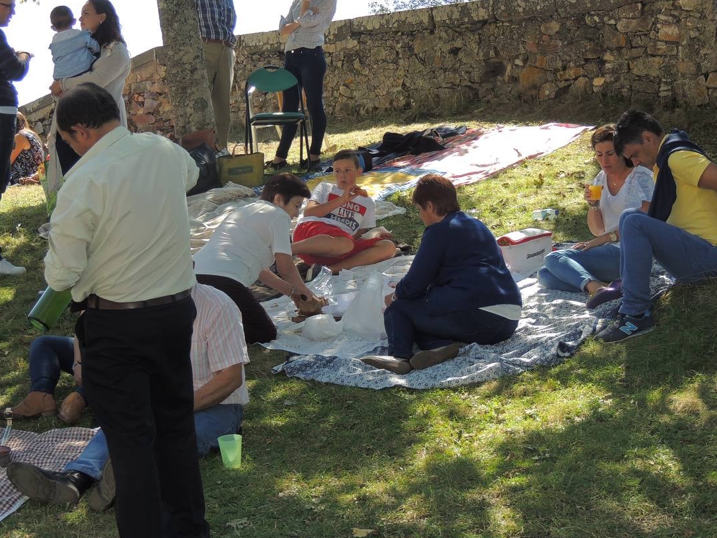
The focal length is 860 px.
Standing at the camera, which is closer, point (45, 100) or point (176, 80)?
point (176, 80)

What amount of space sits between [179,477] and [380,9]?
3707 centimetres

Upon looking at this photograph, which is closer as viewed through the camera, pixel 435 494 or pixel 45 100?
pixel 435 494

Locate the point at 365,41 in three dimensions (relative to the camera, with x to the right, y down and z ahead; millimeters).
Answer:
(99, -3102, 11635)

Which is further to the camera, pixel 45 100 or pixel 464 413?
pixel 45 100

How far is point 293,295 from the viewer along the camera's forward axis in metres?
4.97

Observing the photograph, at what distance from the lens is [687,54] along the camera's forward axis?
28.4 feet

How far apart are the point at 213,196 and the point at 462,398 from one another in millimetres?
3830

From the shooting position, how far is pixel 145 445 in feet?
8.06

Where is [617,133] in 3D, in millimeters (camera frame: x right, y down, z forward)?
(1407, -734, 4645)

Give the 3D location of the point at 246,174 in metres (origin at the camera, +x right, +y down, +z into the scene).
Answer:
(-1.04, -0.88, 7.92)

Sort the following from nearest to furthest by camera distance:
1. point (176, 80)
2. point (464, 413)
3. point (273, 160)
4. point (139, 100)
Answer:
point (464, 413) < point (176, 80) < point (273, 160) < point (139, 100)

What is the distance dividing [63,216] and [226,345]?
4.25ft

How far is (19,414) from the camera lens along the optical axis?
409 centimetres

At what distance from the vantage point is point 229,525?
2.99 metres

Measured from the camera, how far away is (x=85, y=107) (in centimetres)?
241

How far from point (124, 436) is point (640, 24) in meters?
8.12

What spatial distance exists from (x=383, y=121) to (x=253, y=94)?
9.22ft

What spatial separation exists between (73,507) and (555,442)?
6.00 ft

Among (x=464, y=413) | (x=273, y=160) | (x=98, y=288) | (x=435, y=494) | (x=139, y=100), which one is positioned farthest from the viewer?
(x=139, y=100)

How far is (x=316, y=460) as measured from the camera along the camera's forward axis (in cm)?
351

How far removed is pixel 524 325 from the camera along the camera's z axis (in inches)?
183

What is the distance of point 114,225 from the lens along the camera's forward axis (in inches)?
93.6
